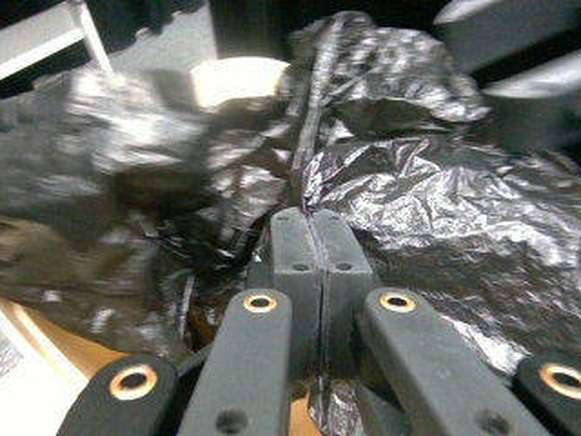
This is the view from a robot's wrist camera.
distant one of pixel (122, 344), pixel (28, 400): Pixel (28, 400)
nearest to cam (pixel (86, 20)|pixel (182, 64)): Pixel (86, 20)
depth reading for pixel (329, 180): 14.5 cm
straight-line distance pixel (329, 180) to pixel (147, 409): 10.7 cm
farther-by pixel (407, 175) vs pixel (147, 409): 9.2 cm
